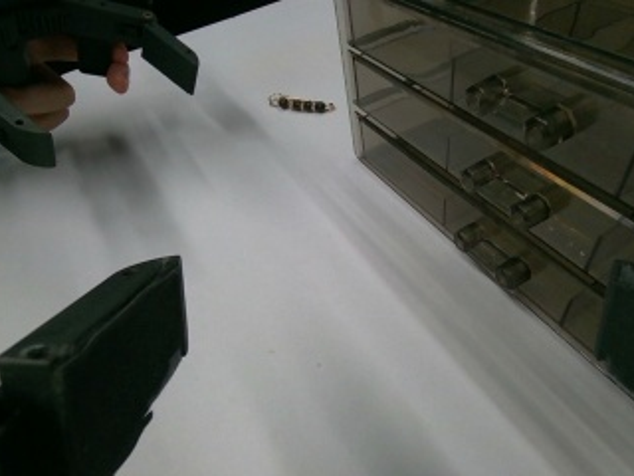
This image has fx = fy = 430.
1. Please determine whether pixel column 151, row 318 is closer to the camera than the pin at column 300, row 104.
yes
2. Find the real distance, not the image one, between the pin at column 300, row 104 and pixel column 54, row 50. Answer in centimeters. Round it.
~16 centimeters
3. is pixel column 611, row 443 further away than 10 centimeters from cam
yes
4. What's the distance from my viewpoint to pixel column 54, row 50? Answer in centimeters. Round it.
Around 28 centimeters.
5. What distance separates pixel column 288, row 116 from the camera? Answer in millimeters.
I'd estimate 319 millimeters.
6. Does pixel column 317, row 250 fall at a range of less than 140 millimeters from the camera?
no
